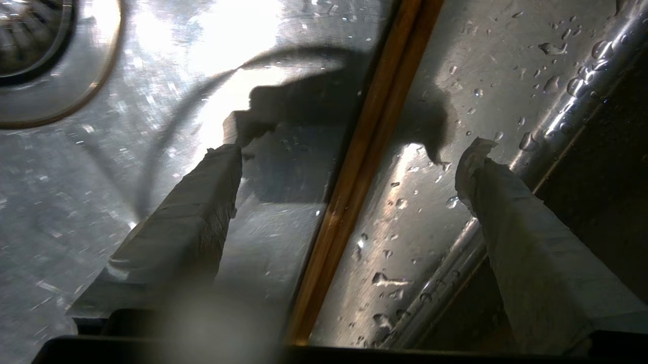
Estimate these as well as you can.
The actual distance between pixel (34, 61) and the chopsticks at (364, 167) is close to 14.7 cm.
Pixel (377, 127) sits 15.1 cm from the camera.
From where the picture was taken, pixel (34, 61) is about 13.1 cm away.
